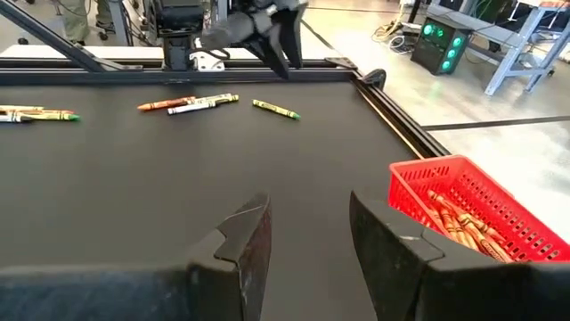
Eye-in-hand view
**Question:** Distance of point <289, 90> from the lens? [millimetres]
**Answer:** 576 mm.

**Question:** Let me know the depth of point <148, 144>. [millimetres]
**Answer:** 403 mm.

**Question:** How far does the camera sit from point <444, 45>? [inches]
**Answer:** 112.6 in.

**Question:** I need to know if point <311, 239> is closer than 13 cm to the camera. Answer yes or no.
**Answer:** No.

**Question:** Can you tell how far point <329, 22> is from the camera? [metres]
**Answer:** 4.022 m.

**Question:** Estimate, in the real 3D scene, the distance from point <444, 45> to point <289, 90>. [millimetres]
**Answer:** 2956 mm.

